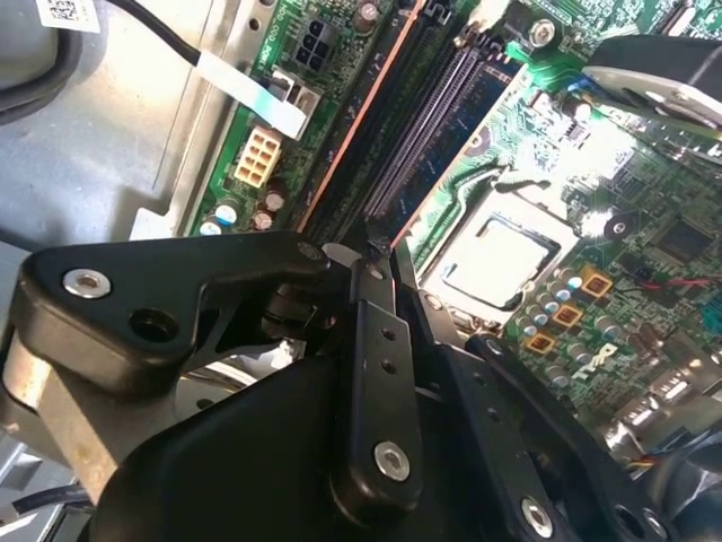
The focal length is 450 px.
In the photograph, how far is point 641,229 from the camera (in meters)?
0.185

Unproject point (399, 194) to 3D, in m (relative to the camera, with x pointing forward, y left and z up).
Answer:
(0.163, -0.015, 0.027)

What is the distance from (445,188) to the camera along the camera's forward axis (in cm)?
17.3

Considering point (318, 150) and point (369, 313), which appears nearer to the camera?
point (369, 313)

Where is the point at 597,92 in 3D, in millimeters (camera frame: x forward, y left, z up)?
(139, -75, 56)

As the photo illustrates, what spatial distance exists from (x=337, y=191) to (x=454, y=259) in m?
0.057

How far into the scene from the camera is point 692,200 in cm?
18.0

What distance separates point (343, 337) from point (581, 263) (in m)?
0.138

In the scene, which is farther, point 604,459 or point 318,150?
point 318,150

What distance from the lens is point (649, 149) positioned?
0.550 feet

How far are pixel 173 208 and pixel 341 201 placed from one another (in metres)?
0.072

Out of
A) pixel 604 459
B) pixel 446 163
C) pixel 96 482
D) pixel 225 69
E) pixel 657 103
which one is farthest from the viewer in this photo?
pixel 446 163

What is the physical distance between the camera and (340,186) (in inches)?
6.44

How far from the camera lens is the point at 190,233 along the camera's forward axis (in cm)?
18.1

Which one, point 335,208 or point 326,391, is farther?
point 335,208

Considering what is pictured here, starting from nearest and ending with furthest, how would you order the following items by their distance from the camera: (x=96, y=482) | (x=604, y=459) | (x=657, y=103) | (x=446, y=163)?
(x=96, y=482) → (x=604, y=459) → (x=657, y=103) → (x=446, y=163)

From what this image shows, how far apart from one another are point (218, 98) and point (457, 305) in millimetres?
129

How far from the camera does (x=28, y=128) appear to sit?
0.172 m

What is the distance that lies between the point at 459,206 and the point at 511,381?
8.6cm

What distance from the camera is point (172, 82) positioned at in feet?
0.544

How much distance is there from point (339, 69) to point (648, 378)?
0.216 m

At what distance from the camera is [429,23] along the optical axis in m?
0.135

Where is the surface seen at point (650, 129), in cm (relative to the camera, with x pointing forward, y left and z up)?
(16.3, -10.7, 5.2)
